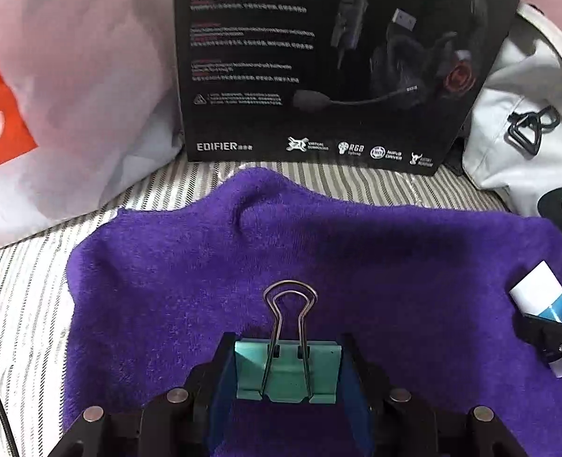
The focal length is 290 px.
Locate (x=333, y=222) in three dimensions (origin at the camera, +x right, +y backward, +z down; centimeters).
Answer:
(2.5, -14.0, -0.3)

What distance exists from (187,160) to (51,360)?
0.170 meters

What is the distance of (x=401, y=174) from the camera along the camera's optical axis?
0.230 m

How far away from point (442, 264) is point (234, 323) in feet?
0.430

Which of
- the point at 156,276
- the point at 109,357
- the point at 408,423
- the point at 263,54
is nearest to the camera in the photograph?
the point at 408,423

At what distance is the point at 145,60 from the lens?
0.444 feet

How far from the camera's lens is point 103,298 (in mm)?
109

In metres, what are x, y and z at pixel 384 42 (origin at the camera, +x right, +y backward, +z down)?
(0.061, -0.141, -0.116)

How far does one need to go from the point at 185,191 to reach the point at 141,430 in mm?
162

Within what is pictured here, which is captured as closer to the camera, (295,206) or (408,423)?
(408,423)

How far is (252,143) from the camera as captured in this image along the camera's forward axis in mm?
202

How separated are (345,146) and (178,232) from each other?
0.141m

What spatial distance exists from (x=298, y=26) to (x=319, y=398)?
0.187 meters

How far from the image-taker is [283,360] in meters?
0.101

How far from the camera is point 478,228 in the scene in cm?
15.4

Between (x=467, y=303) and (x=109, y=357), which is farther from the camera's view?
(x=467, y=303)

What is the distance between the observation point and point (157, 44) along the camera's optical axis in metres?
0.137

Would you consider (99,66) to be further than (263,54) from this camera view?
No

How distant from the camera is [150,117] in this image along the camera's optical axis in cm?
16.7

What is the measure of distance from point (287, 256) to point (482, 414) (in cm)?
11.1

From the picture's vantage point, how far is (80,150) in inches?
4.99

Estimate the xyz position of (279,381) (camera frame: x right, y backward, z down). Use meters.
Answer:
(-0.001, -0.100, 0.059)

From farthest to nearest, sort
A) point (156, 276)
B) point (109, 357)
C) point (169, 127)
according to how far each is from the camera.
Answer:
1. point (169, 127)
2. point (156, 276)
3. point (109, 357)
